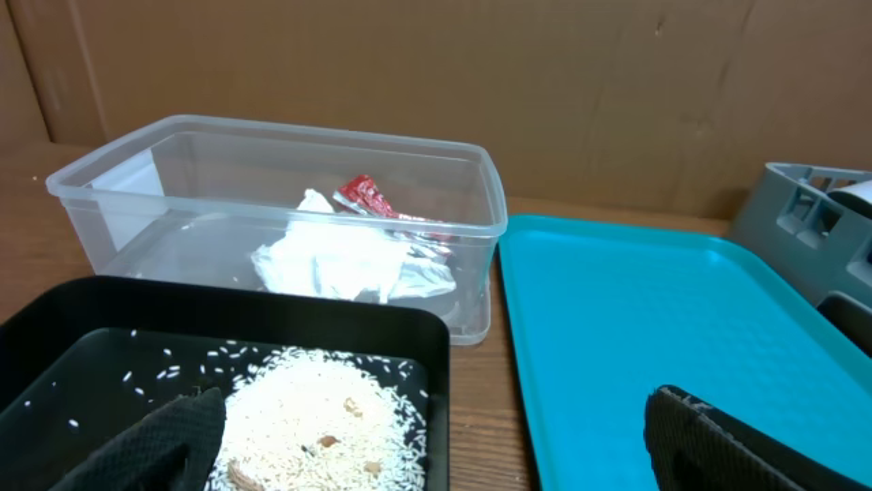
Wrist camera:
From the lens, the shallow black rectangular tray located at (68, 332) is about 0.302 m away.
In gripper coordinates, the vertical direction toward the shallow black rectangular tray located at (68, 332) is down.
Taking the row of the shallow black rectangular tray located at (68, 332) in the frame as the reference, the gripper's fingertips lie below it.
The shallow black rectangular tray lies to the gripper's left.
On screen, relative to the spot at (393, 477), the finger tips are higher.
